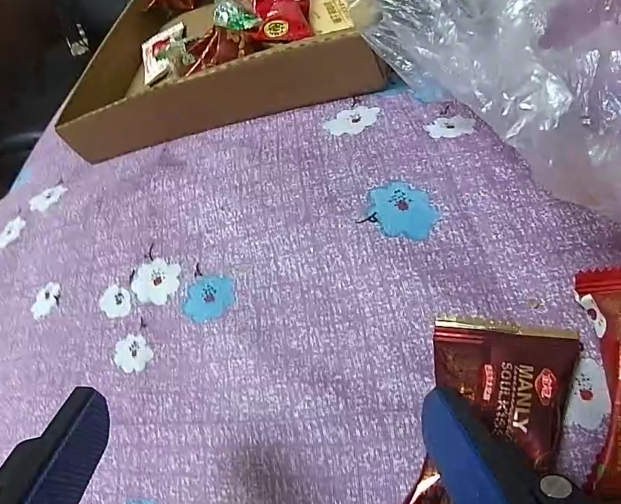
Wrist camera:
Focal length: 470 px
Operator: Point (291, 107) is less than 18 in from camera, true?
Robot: Yes
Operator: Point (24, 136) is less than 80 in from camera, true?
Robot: Yes
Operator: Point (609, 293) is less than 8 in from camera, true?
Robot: Yes
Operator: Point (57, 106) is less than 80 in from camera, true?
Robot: Yes
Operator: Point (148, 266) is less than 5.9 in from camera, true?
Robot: No
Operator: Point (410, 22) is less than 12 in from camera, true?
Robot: Yes
